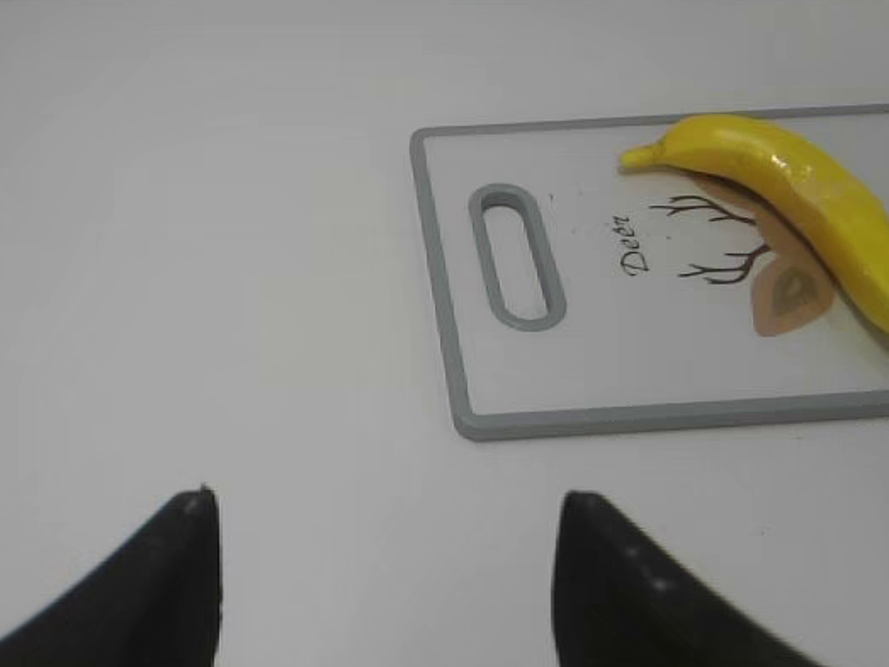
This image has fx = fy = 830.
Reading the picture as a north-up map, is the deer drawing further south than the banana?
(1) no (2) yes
(2) yes
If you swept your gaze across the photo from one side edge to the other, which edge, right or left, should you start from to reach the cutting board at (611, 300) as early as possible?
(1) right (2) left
(1) right
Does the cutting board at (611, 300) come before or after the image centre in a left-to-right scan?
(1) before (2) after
(2) after
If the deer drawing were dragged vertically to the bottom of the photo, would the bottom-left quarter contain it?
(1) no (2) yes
(1) no
